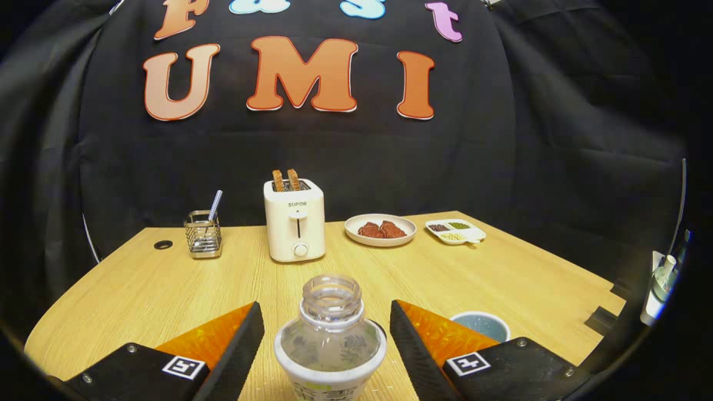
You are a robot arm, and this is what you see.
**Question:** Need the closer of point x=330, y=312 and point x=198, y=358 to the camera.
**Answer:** point x=198, y=358

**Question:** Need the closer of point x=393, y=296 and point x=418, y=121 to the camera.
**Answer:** point x=393, y=296

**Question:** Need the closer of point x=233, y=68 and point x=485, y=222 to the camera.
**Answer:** point x=233, y=68

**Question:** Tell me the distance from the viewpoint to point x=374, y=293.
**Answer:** approx. 0.408 metres

